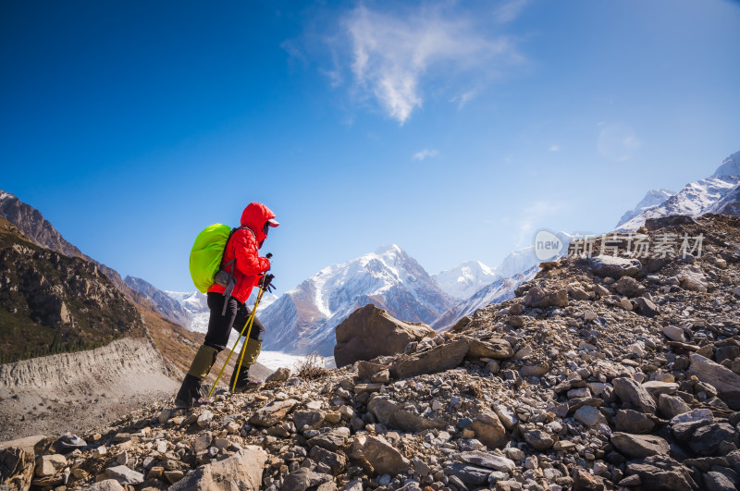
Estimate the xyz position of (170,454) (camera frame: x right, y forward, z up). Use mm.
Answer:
(-2284, 4012, -2395)

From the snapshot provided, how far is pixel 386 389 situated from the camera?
546 cm

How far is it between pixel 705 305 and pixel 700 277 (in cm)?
188

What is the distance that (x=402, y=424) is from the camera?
15.6ft

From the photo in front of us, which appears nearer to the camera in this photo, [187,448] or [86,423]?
[187,448]

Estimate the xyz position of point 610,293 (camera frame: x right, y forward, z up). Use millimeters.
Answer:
(6151, 8938, -1228)

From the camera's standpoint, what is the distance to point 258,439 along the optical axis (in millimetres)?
4348

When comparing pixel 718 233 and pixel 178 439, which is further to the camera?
pixel 718 233

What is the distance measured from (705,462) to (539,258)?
43.4 feet

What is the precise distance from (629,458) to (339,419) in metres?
3.54

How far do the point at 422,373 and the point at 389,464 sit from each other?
2203 mm

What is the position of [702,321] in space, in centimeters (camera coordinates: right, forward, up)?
(682, 718, -156)

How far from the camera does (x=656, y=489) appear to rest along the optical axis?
3.62 m

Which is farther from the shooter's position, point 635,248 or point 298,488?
point 635,248

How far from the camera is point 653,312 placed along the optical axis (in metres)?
7.84

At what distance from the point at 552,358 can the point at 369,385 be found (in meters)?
3.22

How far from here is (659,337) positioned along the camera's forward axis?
687cm

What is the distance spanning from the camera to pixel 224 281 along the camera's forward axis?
20.9 ft

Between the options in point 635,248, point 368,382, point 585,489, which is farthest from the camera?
point 635,248

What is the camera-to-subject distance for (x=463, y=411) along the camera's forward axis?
477 cm

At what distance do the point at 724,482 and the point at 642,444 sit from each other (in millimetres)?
700

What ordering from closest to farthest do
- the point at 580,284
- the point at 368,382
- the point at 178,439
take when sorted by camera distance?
the point at 178,439 < the point at 368,382 < the point at 580,284

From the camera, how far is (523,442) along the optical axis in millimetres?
4441
